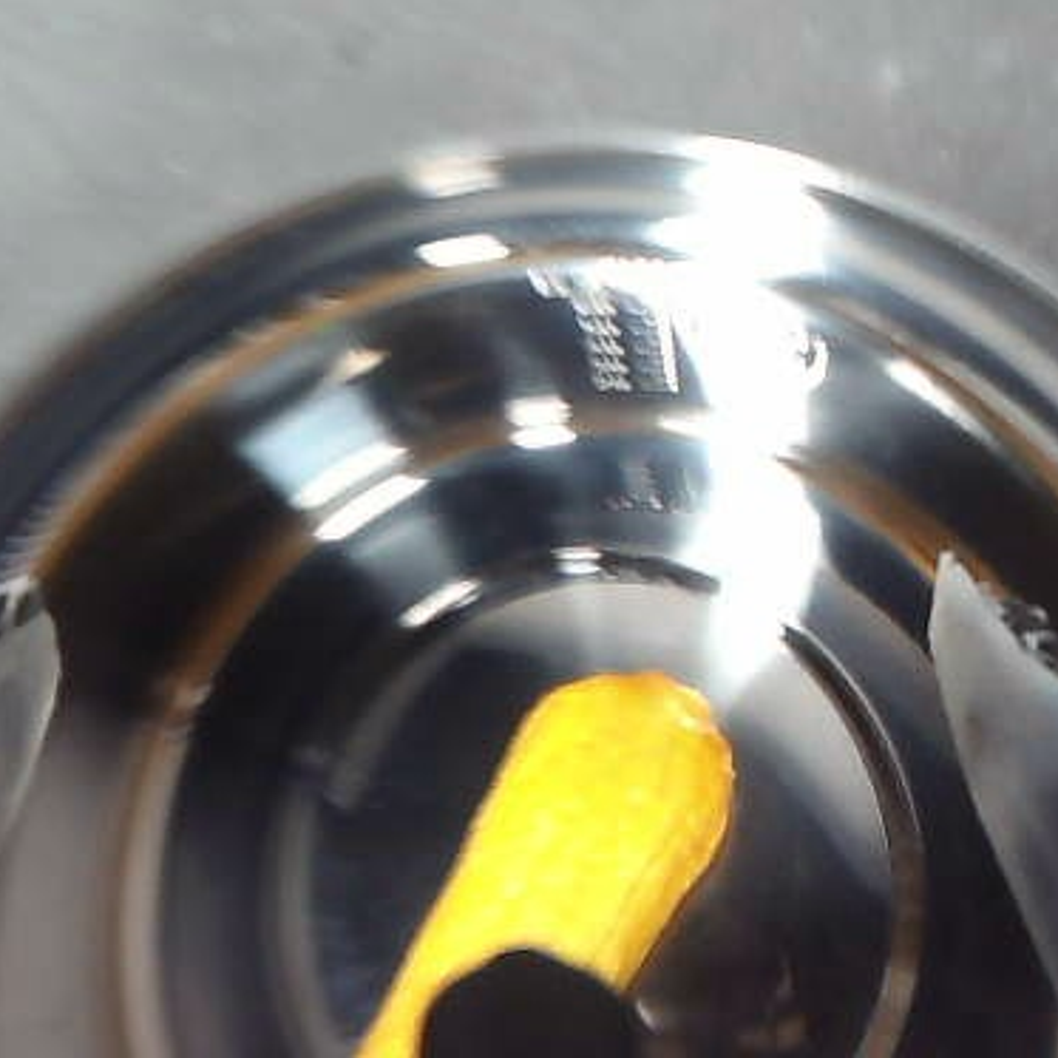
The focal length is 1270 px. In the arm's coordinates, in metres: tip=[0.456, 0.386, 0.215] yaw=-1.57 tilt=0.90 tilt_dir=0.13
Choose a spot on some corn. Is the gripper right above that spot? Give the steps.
Corn: at (597, 818)
Going straight down, the gripper lands at: (597, 817)
Error right in the image ≈ 0.000 m
Error up in the image ≈ 0.000 m
Image right, in the arm's axes = (cos(yaw), sin(yaw)) = (cos(-1.57), sin(-1.57)) = (0.001, -1.000)
Image up, in the arm's axes = (-sin(yaw), cos(yaw)) = (1.000, 0.001)
Move = error right * image right + error up * image up = 0.000 * (0.001, -1.000) + 0.000 * (1.000, 0.001) = (0.000, 0.000) m
Goal = tip + move = (0.456, 0.386) + (0.000, 0.000) = (0.456, 0.386) m
Length of the move = sqrt(0.000^2 + 0.000^2) = 0.000 m
Lined up (within 0.02 m)? 0.000 < 0.02, so yes
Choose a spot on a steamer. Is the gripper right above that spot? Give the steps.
Steamer: at (707, 208)
Going straight down, the gripper lands at: (597, 817)
Error right in the image ≈ 0.027 m
Error up in the image ≈ 0.091 m
Image right, in the arm's axes = (cos(yaw), sin(yaw)) = (cos(-1.57), sin(-1.57)) = (0.001, -1.000)
Image up, in the arm's axes = (-sin(yaw), cos(yaw)) = (1.000, 0.001)
Move = error right * image right + error up * image up = 0.027 * (0.001, -1.000) + 0.091 * (1.000, 0.001) = (0.091, -0.027) m
Goal = tip + move = (0.456, 0.386) + (0.091, -0.027) = (0.547, 0.359) m
Length of the move = sqrt(0.091^2 + (-0.027)^2) = 0.095 m
Lined up (within 0.02 m)? 0.095 >= 0.02, so no
